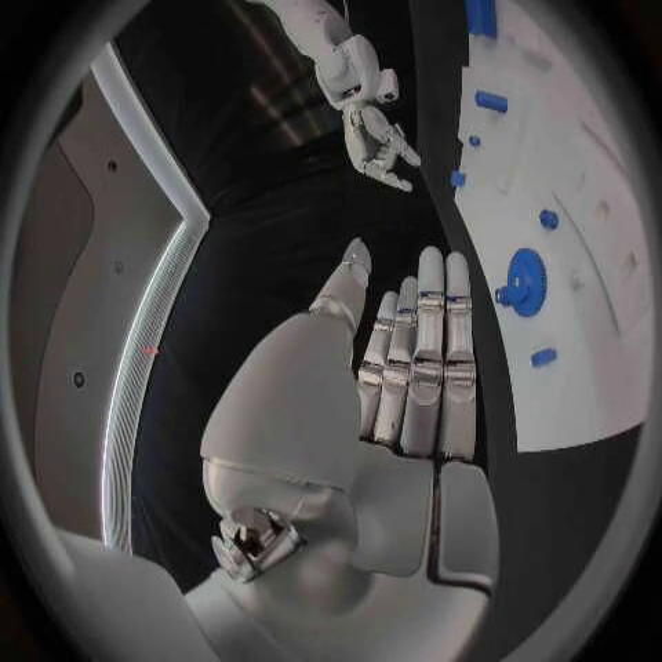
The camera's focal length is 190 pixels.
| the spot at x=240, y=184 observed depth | 123 centimetres |
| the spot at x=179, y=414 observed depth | 69 centimetres |
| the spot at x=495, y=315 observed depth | 20 centimetres |
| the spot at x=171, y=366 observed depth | 82 centimetres |
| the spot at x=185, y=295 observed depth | 103 centimetres |
